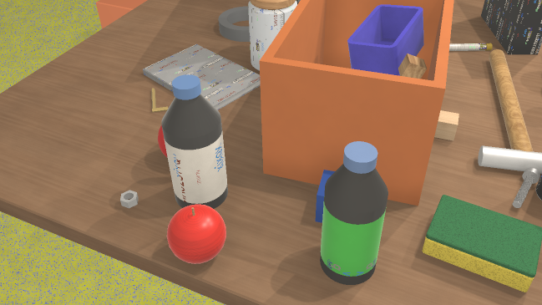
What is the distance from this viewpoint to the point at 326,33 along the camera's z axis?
2.717 feet

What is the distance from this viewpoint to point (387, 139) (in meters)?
0.571

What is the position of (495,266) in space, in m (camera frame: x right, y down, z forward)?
(0.230, 0.116, 0.520)

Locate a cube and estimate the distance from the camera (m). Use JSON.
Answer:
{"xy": [447, 125], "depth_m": 0.701}

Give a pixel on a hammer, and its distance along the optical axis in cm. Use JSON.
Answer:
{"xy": [513, 124], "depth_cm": 70.0}

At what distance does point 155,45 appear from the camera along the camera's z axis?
944mm

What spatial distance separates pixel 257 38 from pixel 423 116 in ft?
1.211

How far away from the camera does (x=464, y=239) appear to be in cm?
53.7

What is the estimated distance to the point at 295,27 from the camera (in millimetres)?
633

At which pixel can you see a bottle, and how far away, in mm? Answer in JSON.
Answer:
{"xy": [353, 216], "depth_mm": 467}

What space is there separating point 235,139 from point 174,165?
16.3 centimetres

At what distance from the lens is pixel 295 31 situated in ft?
2.091

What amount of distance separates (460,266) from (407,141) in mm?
144

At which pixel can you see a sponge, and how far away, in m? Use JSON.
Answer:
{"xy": [484, 242], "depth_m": 0.533}

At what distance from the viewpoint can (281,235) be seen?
58.6 centimetres

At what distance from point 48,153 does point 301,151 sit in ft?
1.182

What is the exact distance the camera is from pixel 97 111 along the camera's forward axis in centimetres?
78.2

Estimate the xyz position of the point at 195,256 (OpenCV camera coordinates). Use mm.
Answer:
(-78, 107, 527)
